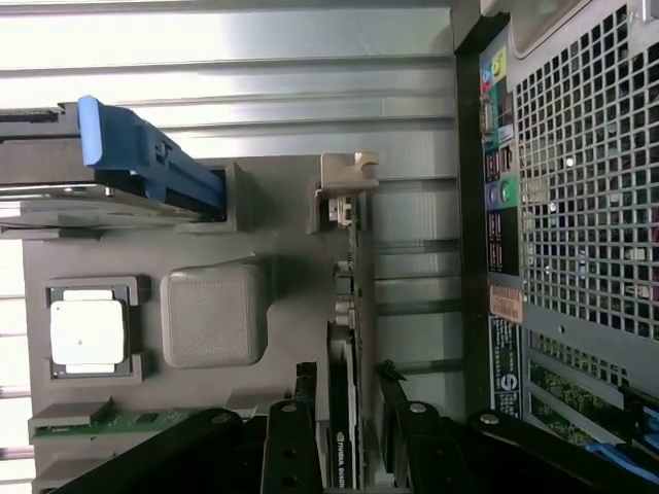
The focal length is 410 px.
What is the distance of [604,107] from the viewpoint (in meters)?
0.139

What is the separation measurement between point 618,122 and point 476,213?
110 millimetres

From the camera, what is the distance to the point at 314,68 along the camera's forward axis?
0.258 m

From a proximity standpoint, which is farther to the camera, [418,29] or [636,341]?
[418,29]

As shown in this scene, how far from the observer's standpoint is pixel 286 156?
10.00 inches

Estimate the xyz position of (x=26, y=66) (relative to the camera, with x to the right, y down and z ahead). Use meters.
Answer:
(-0.191, -0.117, 0.254)

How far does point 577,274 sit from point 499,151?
0.086 meters

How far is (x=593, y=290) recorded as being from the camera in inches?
5.92

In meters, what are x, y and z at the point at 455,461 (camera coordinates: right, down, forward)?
(0.025, 0.041, 0.079)

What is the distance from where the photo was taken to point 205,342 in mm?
115

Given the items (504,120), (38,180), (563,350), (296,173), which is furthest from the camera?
(296,173)

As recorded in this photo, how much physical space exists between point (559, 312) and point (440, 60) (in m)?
0.175

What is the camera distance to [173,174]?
5.55 inches

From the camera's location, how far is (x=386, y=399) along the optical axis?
11.8 centimetres

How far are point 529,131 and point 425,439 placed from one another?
0.158m

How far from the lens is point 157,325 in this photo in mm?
253

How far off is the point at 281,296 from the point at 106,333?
105mm

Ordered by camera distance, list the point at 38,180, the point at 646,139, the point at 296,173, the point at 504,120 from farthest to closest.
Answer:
the point at 296,173
the point at 504,120
the point at 646,139
the point at 38,180

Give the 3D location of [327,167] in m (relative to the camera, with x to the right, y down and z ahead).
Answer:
(0.000, -0.028, 0.136)

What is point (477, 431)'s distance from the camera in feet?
0.308

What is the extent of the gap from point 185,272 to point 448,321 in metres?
0.195

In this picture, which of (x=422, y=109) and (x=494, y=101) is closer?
(x=494, y=101)
